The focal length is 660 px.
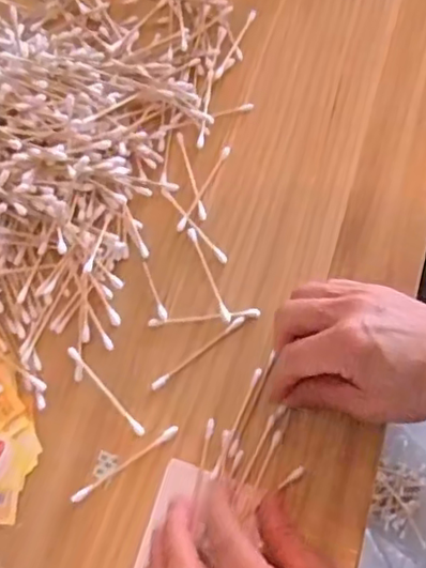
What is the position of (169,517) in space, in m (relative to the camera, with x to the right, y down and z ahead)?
(-0.024, 0.131, 0.387)

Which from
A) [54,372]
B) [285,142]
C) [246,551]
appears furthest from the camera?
[285,142]

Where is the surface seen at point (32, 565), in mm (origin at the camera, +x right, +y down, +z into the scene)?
(-108, 169, 422)

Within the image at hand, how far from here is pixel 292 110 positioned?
1.647 ft

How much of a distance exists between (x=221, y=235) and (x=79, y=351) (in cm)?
12.4

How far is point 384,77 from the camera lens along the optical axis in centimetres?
50.5

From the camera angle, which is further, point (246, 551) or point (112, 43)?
point (112, 43)

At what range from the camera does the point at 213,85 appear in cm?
51.9

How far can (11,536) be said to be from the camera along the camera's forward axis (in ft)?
1.40

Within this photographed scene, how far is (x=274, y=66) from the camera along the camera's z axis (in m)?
0.51

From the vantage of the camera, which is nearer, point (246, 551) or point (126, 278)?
point (246, 551)

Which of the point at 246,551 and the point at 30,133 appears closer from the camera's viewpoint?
the point at 246,551

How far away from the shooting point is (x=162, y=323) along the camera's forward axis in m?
0.45

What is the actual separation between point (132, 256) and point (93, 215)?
0.04m

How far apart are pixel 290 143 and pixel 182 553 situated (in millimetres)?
291

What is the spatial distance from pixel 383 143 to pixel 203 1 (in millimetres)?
193

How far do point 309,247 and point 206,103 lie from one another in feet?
0.47

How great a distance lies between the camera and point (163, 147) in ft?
1.64

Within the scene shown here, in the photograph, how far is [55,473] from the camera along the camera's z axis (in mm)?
435

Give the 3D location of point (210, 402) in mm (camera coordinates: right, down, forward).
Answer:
(-1, 76, 433)

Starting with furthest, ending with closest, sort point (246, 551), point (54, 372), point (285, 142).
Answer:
point (285, 142), point (54, 372), point (246, 551)

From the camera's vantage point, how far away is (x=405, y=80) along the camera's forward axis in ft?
1.68

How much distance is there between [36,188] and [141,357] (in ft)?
0.45
